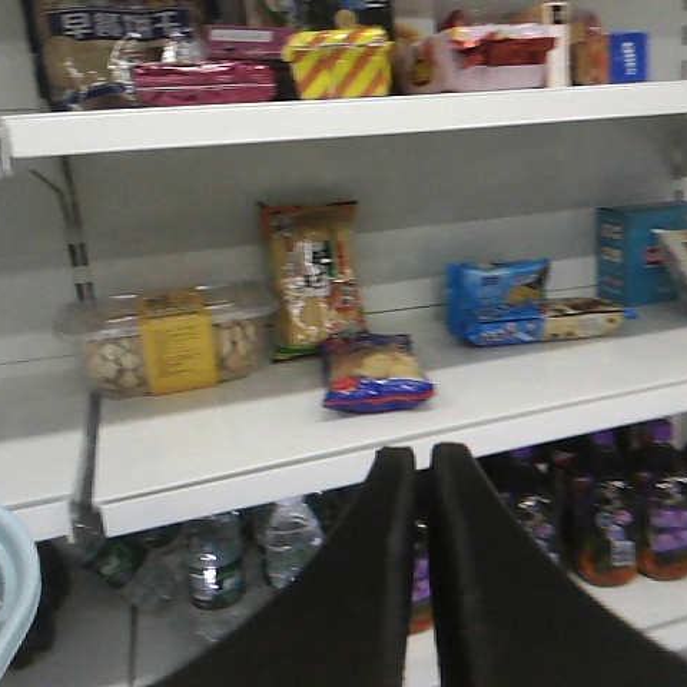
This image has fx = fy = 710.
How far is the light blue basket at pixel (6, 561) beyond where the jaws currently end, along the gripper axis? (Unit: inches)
7.0 in

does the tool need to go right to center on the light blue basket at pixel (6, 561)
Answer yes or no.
no

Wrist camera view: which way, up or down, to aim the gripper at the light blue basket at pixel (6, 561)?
down

